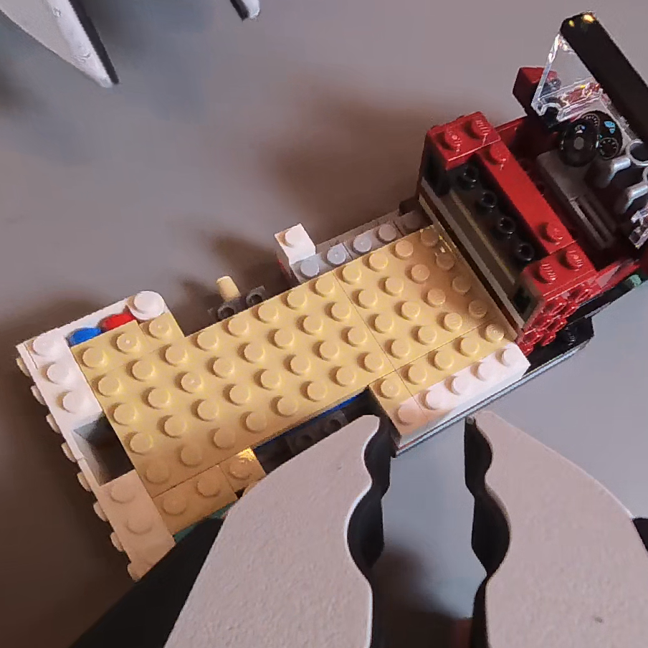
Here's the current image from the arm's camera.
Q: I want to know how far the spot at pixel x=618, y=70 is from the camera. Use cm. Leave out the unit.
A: 14
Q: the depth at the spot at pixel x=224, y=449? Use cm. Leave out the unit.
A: 14
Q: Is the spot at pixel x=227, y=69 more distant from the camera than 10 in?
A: No.
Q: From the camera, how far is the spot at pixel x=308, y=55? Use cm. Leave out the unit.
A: 22
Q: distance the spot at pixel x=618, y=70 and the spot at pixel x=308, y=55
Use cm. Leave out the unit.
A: 11
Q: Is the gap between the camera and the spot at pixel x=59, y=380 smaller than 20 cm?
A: Yes.
